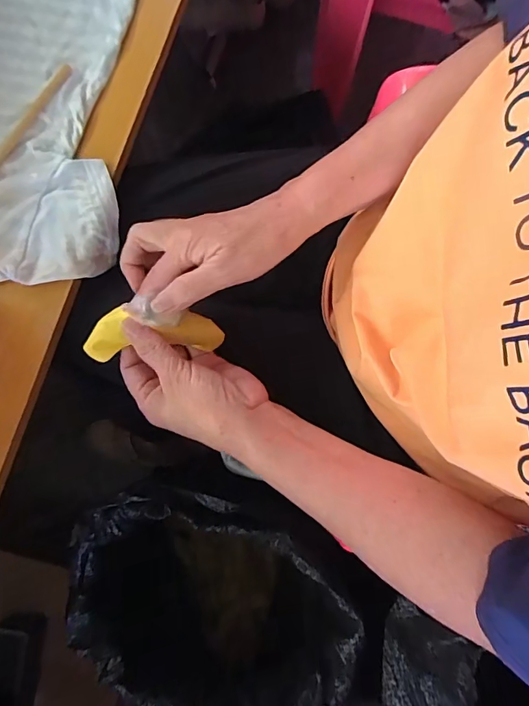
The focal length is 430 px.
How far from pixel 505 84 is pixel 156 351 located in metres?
0.260

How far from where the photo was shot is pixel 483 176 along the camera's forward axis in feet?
0.759

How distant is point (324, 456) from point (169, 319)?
0.483ft

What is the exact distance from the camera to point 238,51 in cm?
105.1

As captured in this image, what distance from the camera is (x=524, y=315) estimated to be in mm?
199

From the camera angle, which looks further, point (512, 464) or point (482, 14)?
point (482, 14)

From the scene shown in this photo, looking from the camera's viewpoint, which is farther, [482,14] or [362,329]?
[482,14]

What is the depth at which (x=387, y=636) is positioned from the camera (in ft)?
1.299

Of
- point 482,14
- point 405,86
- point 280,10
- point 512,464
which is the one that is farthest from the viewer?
point 280,10

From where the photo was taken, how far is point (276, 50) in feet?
3.497

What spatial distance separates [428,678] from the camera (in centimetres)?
34.2

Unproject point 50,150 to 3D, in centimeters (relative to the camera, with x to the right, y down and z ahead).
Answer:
(-19.0, -18.0, 38.7)

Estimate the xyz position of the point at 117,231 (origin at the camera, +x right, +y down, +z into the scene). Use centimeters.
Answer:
(-13.3, -11.0, 39.3)

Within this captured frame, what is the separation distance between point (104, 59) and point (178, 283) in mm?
262

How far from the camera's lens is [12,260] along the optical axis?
14.56 inches

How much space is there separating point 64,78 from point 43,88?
0.022 meters

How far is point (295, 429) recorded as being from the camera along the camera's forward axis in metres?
0.315

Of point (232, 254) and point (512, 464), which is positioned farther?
point (232, 254)

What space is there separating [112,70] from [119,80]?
0.036 feet

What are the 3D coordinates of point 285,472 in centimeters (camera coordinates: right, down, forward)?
(1.4, 8.1, 29.3)

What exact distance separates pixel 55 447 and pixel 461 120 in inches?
31.08

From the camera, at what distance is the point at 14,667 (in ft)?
2.007

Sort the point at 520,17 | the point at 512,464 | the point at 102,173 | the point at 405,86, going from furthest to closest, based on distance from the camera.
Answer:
the point at 405,86
the point at 102,173
the point at 520,17
the point at 512,464
